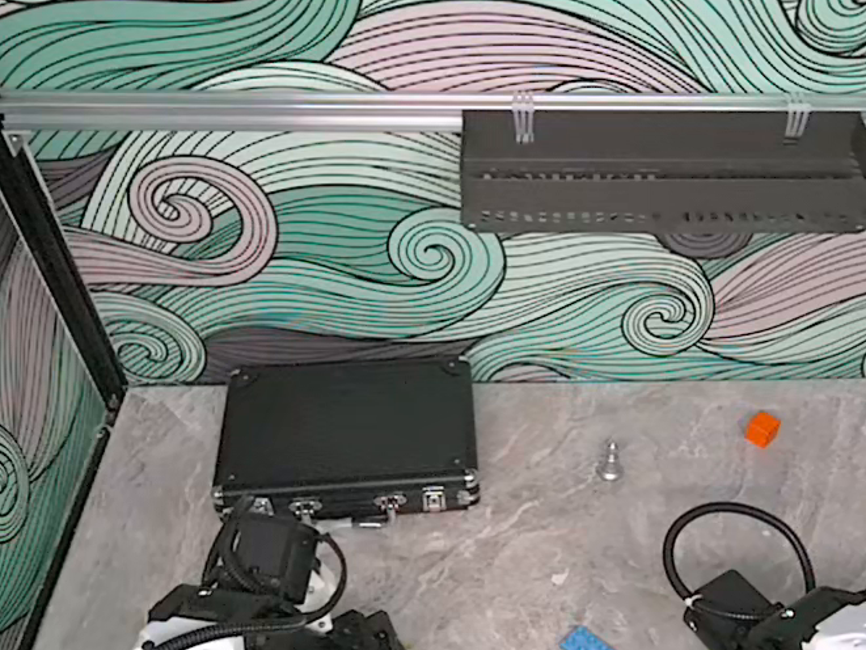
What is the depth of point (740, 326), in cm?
121.5
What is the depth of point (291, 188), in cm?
105.9
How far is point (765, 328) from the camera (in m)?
1.22
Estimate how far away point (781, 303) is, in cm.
118.9
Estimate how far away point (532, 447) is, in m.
1.18
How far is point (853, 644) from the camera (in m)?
0.63
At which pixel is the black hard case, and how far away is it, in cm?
(413, 442), 110.5 cm
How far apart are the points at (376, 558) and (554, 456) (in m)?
0.26
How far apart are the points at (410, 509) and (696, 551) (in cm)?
32.9
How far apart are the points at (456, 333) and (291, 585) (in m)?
0.56
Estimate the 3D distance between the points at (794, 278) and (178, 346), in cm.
78.7
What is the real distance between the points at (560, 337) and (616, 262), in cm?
12.8
